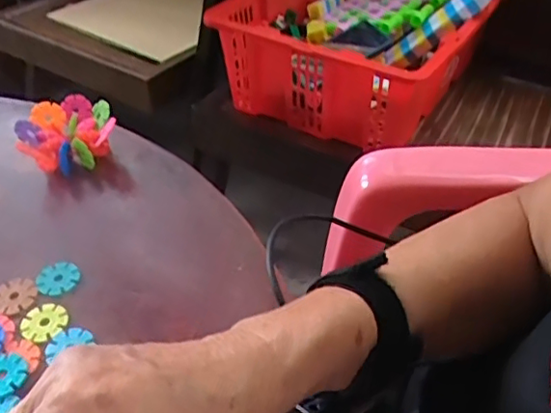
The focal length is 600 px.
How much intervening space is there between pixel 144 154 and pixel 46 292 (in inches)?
6.35

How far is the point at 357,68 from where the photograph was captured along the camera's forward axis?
755mm

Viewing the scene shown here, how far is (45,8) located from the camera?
1.13 m

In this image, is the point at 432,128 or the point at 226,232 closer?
the point at 226,232

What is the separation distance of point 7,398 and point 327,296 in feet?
0.78

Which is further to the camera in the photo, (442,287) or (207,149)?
(207,149)

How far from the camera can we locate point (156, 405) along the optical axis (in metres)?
0.21

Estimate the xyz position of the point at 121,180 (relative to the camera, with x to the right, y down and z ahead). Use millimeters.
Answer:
(-136, -23, 541)

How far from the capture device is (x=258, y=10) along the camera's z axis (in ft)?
3.01

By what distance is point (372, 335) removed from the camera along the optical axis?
0.875 ft

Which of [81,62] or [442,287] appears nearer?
[442,287]

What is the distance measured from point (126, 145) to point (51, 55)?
656 millimetres

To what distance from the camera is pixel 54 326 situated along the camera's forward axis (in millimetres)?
426

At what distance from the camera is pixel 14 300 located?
0.45 m

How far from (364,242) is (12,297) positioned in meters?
0.28

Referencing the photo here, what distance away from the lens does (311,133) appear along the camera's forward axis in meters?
0.89

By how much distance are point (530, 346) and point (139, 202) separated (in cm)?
34.6

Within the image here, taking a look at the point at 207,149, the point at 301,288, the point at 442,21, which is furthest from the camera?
the point at 301,288

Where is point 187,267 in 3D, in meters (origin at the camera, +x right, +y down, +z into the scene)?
(-0.066, 0.046, 0.457)

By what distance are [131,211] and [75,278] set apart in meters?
0.08

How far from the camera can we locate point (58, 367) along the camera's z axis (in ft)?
0.75

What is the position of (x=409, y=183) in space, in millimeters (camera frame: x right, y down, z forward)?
(108, -18, 480)

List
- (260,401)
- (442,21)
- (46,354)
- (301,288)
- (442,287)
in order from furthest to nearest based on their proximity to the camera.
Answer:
1. (301,288)
2. (442,21)
3. (46,354)
4. (442,287)
5. (260,401)
